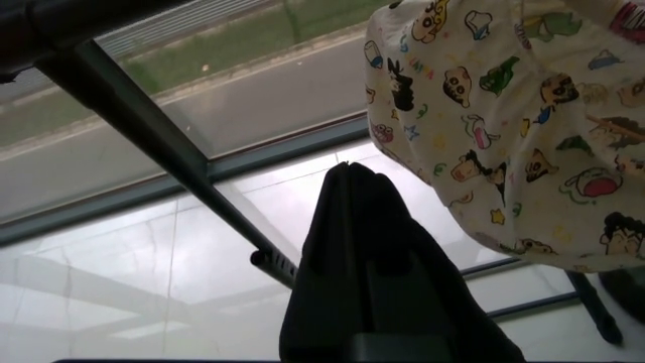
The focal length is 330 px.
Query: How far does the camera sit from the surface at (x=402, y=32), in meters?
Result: 0.308 meters
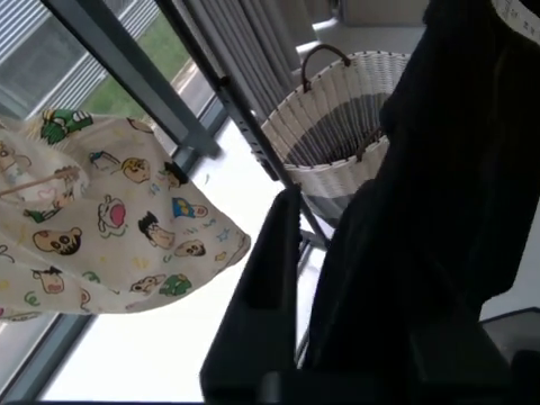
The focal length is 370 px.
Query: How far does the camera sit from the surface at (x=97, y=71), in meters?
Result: 1.311 meters
